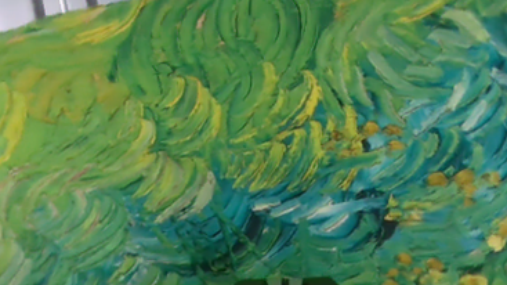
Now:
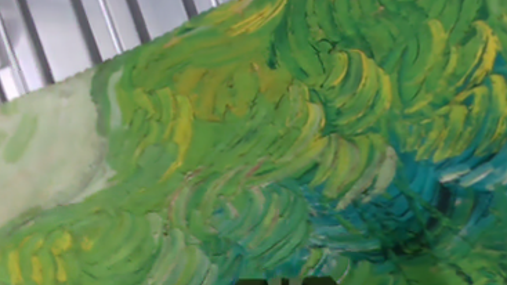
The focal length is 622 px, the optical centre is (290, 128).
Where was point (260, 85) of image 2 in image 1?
[97, 95]
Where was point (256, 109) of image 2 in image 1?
[90, 118]
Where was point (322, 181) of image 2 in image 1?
[144, 195]
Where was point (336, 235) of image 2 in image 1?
[151, 247]
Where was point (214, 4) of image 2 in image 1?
[63, 10]
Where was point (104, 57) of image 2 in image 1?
out of view
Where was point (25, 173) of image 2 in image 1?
out of view
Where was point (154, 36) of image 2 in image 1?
out of view
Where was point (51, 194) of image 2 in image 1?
out of view
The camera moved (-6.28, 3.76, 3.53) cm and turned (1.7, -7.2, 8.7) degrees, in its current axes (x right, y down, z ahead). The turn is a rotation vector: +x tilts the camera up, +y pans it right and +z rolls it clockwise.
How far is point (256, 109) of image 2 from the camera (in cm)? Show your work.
Same point in image 1: (90, 118)
Lens distortion: small
Corrected for the turn = (90, 118) rotated by (-1.7, 7.2, -8.7) degrees = (175, 160)
Shift in x = 175 - 256 = -81 px
Pixels from centre = 175 - 290 = -115 px
Depth = (focal length * move right - pixels from centre * move ahead) / shift = (622 * (-6.28) - (-115) * 3.53) / (-81) = (-3906.16 - (-405.95)) / (-81) = -3500.21 / (-81) = 43.2 cm
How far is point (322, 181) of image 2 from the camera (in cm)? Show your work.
Same point in image 1: (144, 195)
Lens distortion: small
Corrected for the turn = (144, 195) rotated by (-1.7, 7.2, -8.7) degrees = (237, 227)
Shift in x = 237 - 322 = -85 px
Pixels from centre = 237 - 290 = -53 px
Depth = (focal length * move right - pixels from centre * move ahead) / shift = (622 * (-6.28) - (-53) * 3.53) / (-85) = (-3906.16 - (-187.09)) / (-85) = -3719.07 / (-85) = 43.8 cm
